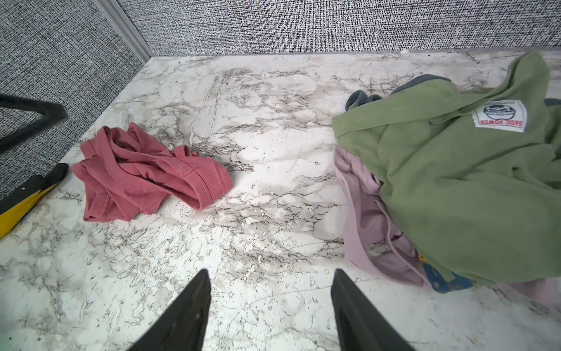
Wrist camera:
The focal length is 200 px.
the red cloth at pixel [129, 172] forward separation from fingertips along the approach axis - 10 in.
the white label depth along approach from fingertips - 5 in.
end effector advance needed to reach the green garment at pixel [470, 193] - 3 in.
horizontal and vertical gripper correction for the white label - Right 9 in / up 2 in.
the red cloth horizontal side vs hand - Left.
left or right from the fingertips to the green garment - Right.
